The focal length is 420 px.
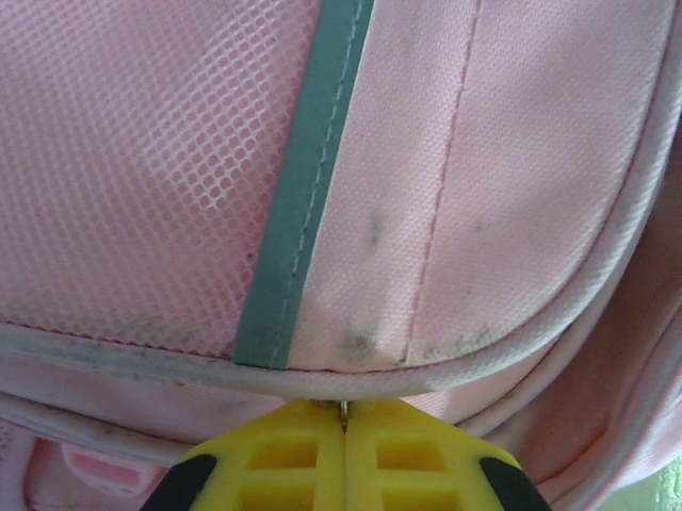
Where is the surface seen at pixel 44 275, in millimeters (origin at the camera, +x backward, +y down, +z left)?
(-74, 4, 53)

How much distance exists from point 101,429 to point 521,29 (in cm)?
12.4

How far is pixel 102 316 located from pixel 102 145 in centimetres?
3.1

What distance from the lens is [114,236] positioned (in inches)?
2.92

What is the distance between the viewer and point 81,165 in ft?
0.24

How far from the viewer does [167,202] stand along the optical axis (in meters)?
0.07

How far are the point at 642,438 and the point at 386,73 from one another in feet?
0.30

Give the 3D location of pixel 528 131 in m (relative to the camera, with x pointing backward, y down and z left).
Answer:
(-0.078, -0.023, -0.035)

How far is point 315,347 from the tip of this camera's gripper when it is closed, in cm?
2.7

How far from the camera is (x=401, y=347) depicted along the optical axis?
2.91 inches

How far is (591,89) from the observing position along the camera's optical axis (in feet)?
0.26

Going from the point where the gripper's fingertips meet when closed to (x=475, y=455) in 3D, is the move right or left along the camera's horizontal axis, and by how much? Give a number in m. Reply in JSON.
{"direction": "right", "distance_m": 0.020}

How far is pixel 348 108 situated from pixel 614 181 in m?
0.05

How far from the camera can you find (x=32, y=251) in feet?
0.24

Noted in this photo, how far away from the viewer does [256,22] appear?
7.4 cm

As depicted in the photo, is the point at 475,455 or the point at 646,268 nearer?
the point at 475,455

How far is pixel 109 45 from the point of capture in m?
0.08

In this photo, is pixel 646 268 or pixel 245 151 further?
pixel 646 268

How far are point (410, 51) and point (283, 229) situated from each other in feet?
0.13

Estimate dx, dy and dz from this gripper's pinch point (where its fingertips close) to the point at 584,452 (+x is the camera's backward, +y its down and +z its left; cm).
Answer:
(-0.2, 1.7, -5.6)

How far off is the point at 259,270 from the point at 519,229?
4.8cm

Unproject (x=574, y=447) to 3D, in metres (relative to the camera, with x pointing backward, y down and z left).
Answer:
(-0.099, 0.046, -0.056)

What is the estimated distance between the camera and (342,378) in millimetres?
72
